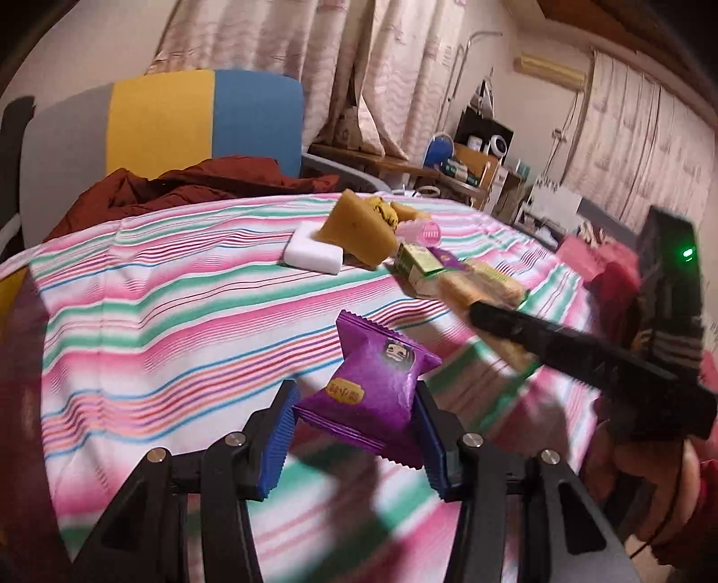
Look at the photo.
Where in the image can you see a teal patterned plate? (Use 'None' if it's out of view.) None
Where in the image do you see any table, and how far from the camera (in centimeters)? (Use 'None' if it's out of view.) [179, 314], 18 cm
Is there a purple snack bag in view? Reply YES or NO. YES
